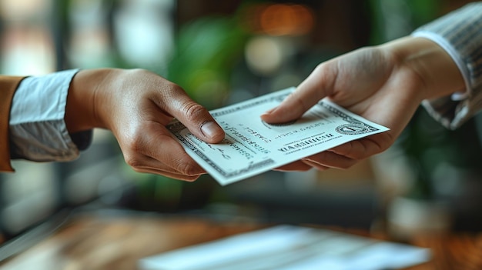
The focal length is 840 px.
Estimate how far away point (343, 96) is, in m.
0.728
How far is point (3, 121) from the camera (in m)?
0.670
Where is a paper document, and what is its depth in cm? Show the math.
Position in the image: (269, 139)
Opposite edges: (185, 148), (388, 128)
Size in the image = √((388 − 185)² + (148 − 128)²) = 204 px
True size ≈ 16.0 cm
Distance from the camera = focal length × true size ÷ size in the image = 840 × 16.0 ÷ 204 = 65.9 cm
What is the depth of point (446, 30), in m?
0.773
